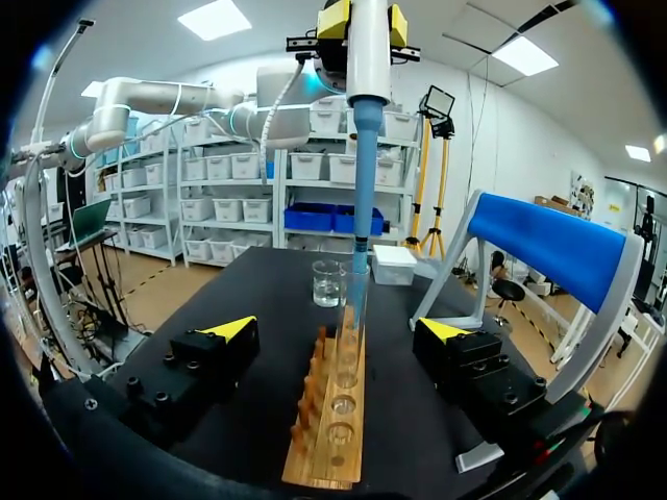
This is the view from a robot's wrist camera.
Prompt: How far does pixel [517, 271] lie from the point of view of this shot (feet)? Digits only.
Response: 6

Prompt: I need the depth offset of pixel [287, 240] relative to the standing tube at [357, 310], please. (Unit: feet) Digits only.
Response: 6

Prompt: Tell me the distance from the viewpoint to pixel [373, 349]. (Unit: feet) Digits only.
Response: 1

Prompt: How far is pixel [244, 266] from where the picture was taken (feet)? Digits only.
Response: 2

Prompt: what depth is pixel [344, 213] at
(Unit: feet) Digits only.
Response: 7

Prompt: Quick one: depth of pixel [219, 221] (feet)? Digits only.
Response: 6

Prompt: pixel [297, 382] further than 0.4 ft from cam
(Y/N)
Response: Y

